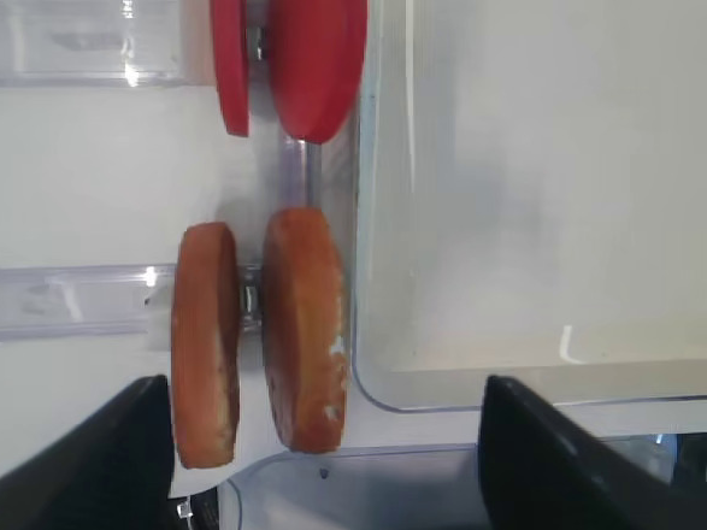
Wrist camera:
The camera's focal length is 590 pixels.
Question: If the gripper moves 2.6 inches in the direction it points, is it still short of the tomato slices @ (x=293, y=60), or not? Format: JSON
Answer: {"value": true}

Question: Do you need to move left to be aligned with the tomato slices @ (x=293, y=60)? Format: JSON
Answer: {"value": true}

